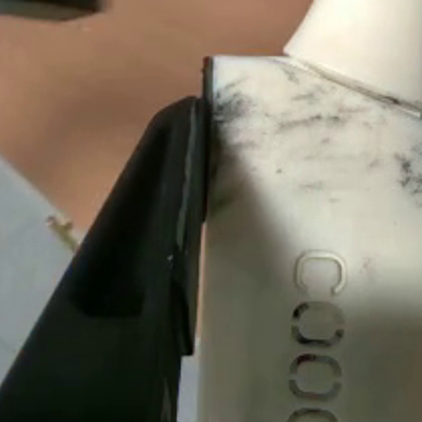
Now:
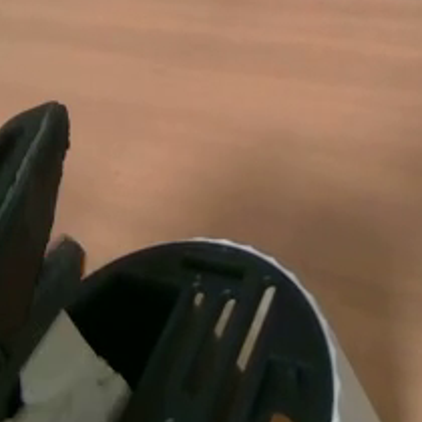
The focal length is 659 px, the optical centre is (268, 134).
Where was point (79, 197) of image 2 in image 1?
hidden
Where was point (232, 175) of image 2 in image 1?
out of view
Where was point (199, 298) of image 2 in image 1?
out of view
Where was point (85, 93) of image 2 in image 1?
out of view
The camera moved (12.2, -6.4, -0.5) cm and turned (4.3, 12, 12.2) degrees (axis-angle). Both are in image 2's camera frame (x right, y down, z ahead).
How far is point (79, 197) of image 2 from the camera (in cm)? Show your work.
In image 1: hidden, so can't triangulate
Estimated depth ≈ 63.7 cm
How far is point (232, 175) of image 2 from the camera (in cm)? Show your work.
In image 1: out of view, so can't triangulate
Estimated depth ≈ 60.1 cm
